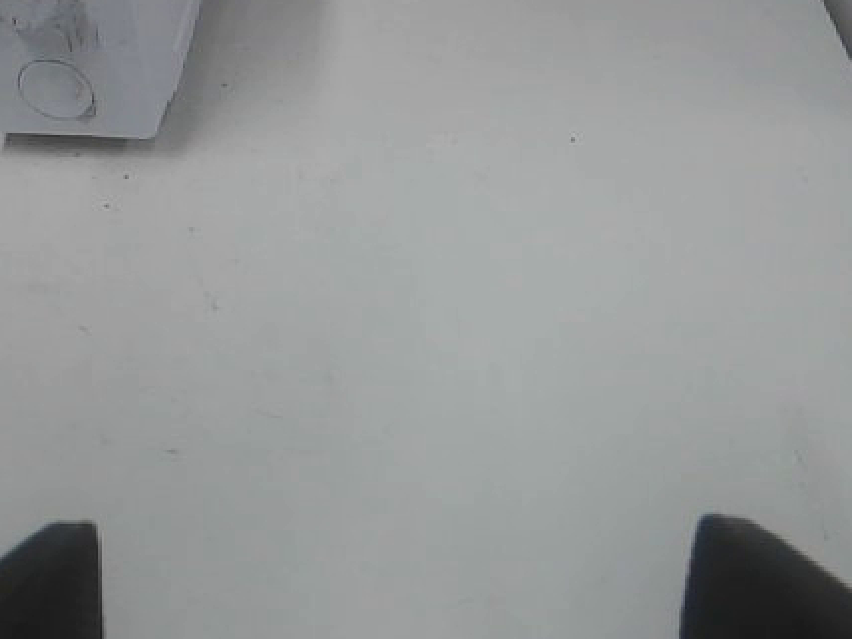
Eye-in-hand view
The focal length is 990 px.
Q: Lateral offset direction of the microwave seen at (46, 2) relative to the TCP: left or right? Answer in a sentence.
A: In the photo, the microwave seen at (46, 2) is found to the left of the gripper.
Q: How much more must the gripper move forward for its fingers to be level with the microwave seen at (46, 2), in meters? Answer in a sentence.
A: Only counting the approach direction, the microwave seen at (46, 2) is forward of the fingertip plane by 0.362 m.
